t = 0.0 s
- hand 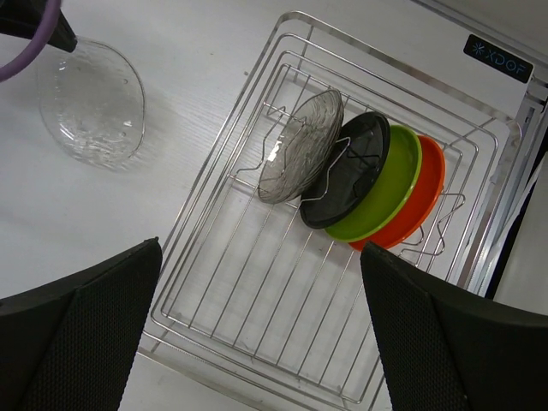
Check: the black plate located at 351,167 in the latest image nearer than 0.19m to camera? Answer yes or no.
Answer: No
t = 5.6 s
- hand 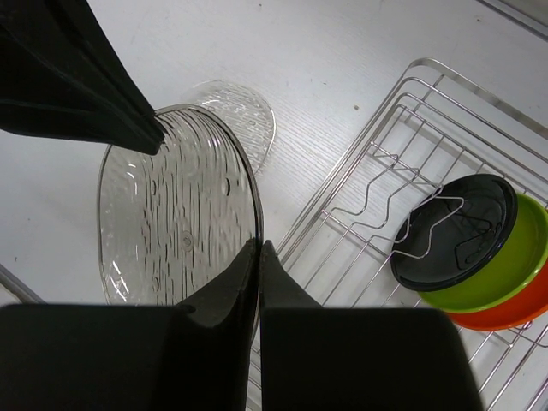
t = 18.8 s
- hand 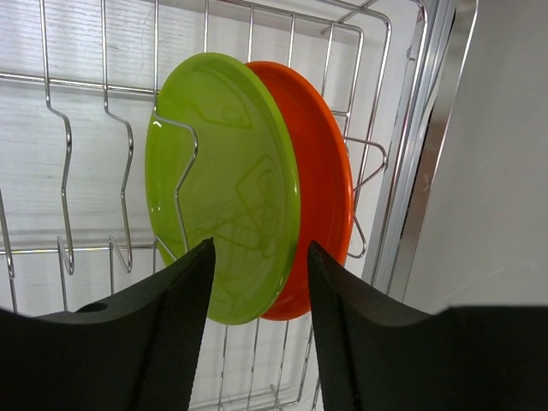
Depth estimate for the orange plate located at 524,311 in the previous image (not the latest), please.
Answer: 0.294m
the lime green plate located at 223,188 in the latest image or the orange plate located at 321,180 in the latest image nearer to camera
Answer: The orange plate
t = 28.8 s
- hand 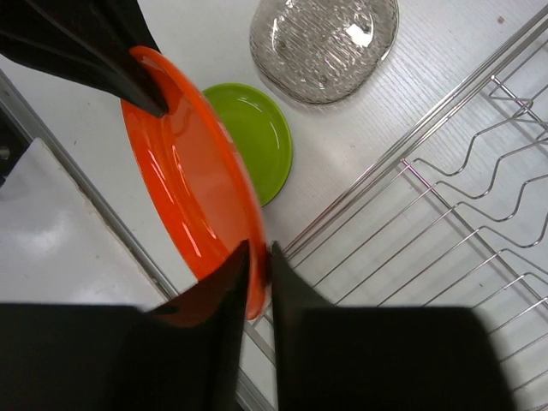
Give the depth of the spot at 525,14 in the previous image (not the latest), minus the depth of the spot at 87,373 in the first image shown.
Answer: 0.217m
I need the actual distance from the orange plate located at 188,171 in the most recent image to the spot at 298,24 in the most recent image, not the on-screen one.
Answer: 0.258m
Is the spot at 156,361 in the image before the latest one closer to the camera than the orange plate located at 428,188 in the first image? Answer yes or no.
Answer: Yes
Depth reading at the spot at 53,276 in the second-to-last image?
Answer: 0.253m
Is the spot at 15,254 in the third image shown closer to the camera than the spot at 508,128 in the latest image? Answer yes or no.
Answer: Yes
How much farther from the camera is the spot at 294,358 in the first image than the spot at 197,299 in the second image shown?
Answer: 0.363m
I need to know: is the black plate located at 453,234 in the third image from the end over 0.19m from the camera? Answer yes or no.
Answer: Yes
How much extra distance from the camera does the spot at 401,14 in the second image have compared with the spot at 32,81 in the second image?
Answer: 0.306m
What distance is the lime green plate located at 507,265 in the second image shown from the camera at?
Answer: 0.310m
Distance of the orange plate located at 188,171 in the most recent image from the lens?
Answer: 0.208m
